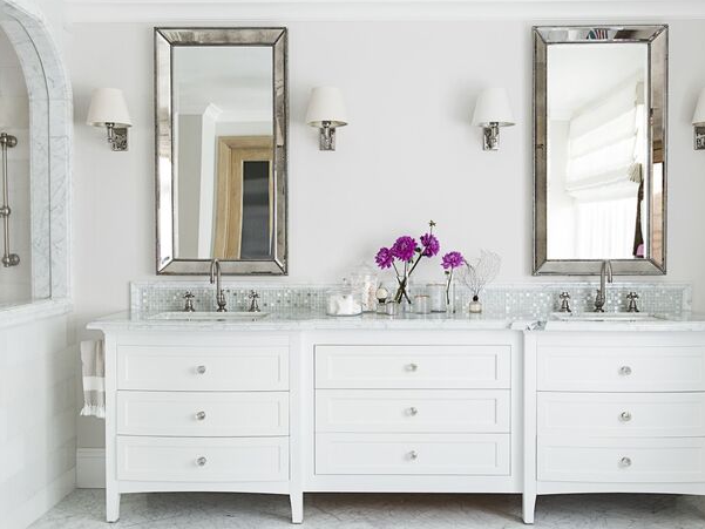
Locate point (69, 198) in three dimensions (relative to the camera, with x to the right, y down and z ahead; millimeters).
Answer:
(-1317, -306, 3463)

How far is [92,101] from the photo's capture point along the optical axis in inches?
133

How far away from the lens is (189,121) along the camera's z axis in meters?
3.51

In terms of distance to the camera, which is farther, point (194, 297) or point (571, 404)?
point (194, 297)

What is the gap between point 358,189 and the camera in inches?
138

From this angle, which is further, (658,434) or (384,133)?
(384,133)

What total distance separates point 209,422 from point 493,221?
1.59m

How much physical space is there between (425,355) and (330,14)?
168 centimetres

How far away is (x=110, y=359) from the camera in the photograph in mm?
3047

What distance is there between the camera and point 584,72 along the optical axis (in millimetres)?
3430

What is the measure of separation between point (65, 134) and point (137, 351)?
113 centimetres

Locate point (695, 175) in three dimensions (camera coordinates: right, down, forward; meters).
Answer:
(1.61, -0.42, 3.42)

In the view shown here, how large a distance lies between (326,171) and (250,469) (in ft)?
4.61

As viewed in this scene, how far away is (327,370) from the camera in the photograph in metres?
3.03

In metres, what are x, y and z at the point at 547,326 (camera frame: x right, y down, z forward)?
(0.79, 0.25, 2.95)

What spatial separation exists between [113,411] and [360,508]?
1.13m

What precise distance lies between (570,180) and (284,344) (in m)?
1.54

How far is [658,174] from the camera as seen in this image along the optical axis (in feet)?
11.1

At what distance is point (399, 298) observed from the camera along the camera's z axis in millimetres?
3399

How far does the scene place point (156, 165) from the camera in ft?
11.5
